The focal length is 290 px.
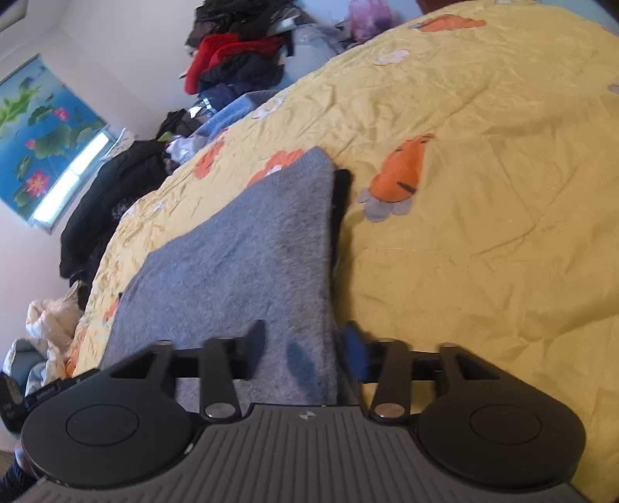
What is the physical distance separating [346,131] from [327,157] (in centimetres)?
6.1

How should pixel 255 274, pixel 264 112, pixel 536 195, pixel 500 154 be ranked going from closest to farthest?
pixel 536 195
pixel 500 154
pixel 255 274
pixel 264 112

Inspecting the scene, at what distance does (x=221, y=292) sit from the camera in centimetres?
23.4

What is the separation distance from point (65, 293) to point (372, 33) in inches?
113.74

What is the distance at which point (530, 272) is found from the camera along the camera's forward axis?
115 millimetres

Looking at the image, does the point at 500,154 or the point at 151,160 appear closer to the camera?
the point at 500,154

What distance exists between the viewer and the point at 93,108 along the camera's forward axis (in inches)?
75.94

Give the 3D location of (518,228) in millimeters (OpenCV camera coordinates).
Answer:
(121, -17, 130)

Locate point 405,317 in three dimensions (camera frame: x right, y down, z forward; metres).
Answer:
(0.055, 0.032, 0.150)

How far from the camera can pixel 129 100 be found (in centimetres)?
226.5

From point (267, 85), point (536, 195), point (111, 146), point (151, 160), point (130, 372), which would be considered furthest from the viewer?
point (111, 146)

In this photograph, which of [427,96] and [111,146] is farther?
[111,146]

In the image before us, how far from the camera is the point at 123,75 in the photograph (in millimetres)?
2076

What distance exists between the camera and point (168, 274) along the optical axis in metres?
0.33

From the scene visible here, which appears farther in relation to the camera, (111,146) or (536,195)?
(111,146)

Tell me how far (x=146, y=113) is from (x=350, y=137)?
311.1 cm

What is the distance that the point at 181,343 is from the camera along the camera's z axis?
208 millimetres

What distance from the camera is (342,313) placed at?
17.7 centimetres

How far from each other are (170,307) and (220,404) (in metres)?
0.25

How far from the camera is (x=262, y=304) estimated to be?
18.7cm

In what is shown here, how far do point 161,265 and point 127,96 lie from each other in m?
3.06

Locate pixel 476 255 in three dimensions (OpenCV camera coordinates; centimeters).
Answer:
(9.6, -0.2, 14.1)

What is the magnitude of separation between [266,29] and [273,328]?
1.95m
